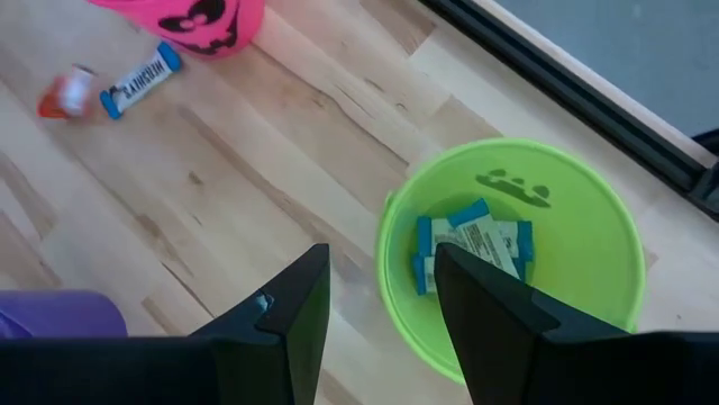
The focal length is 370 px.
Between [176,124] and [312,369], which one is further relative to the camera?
[176,124]

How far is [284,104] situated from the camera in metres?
0.360

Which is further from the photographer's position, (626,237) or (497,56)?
(497,56)

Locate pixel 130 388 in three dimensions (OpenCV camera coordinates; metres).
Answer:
(-0.022, 0.018, 0.034)

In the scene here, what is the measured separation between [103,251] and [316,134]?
248mm

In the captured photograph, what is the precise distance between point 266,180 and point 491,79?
0.230m

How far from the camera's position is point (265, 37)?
370 mm

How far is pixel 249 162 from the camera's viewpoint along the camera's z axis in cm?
35.8

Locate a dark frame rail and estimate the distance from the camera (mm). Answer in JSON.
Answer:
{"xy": [584, 102], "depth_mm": 308}

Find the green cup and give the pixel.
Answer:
(511, 264)

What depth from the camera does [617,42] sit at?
3.727 ft

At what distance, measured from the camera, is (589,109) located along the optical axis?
1.005ft

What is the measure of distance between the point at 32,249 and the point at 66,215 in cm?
5.2

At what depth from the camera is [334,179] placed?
0.345 m

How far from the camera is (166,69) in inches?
14.64

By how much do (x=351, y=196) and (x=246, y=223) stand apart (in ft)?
0.343

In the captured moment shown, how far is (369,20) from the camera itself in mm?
357

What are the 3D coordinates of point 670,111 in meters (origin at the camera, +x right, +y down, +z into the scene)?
(0.956, -0.271, 1.108)

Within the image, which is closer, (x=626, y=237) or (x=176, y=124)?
(x=626, y=237)
